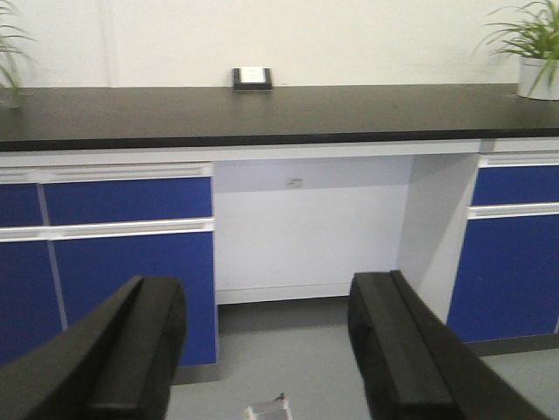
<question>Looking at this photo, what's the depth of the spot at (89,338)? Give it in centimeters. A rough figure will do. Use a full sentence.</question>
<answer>The distance between the lens and the spot at (89,338) is 8 centimeters.</answer>
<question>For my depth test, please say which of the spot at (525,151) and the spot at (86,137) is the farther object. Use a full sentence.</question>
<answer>Of the pair the spot at (525,151) and the spot at (86,137), the one farther out is the spot at (525,151).</answer>
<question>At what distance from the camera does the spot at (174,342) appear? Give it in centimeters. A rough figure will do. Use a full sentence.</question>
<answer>Looking through the camera, the spot at (174,342) is about 11 centimeters away.</answer>
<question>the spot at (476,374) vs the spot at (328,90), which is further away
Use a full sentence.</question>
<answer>Ranking the spot at (476,374) and the spot at (328,90) by depth, the farther comes out as the spot at (328,90).</answer>
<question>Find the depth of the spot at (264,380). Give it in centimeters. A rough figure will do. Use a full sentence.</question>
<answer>In camera coordinates, the spot at (264,380) has a depth of 132 centimeters.</answer>
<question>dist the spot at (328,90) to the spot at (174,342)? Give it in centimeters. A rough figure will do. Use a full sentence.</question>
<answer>The spot at (328,90) and the spot at (174,342) sit about 153 centimeters from each other.</answer>
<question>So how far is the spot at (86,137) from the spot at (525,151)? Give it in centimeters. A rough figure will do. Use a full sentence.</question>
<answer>Going straight from the spot at (86,137) to the spot at (525,151) covers 108 centimeters.</answer>
